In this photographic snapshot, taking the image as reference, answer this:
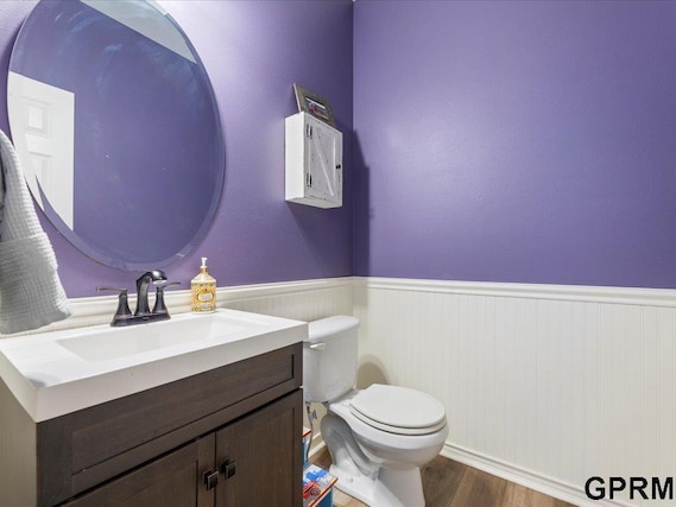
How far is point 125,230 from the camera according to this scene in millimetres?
1068

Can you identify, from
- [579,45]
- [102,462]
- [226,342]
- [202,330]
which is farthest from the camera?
[579,45]

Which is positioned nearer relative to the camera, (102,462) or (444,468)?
(102,462)

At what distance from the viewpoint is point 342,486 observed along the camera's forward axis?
4.86 feet

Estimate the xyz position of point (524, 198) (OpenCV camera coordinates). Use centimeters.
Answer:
(89, -26, 154)

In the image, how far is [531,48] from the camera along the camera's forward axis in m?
1.53

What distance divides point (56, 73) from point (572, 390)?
2.22 m

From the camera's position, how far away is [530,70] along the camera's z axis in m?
1.53

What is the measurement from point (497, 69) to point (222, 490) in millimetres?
2020

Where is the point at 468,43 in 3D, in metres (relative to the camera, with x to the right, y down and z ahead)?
(0.69, -1.11, 1.69)

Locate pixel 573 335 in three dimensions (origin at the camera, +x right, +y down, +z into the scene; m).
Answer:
(1.05, 0.36, 1.42)

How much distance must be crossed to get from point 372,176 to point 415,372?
3.92 feet

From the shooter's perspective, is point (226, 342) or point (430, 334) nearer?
point (226, 342)

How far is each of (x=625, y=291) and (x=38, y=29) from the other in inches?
86.5

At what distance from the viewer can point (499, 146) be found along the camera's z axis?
5.23 ft

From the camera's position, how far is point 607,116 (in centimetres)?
136

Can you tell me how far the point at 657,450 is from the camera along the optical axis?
1.27 meters

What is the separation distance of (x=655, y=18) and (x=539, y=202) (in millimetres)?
804

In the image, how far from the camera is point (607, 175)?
136 centimetres

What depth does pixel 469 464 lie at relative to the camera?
1.66 m

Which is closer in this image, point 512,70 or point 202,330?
point 202,330

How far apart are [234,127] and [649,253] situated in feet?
5.87

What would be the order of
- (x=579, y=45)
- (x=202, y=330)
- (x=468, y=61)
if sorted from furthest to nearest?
(x=468, y=61) > (x=579, y=45) > (x=202, y=330)
